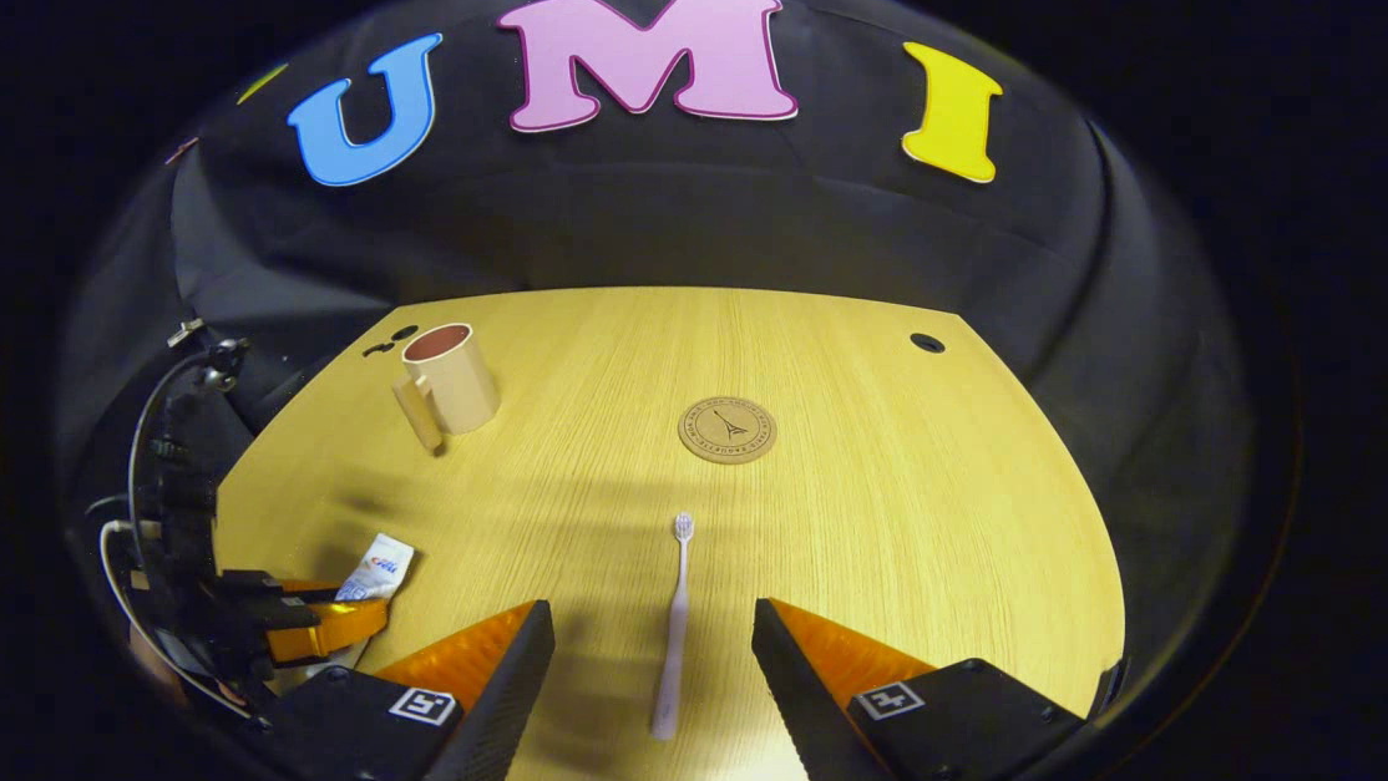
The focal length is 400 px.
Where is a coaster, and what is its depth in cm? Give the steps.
Position in the image: (728, 429)
Endpoints: (678, 430), (776, 430)
Span in the image = 776 - 678 = 98 px
Real span ~ 9.2 cm
Depth = focal length * real span / span in the image = 400 * 9.2 / 98 = 37.6 cm
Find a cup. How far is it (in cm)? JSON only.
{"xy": [449, 378], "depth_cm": 33.9}
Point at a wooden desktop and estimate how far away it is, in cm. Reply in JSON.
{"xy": [896, 537], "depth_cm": 25.5}
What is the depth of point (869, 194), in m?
0.386
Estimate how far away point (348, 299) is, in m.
0.652
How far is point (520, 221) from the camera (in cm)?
51.4
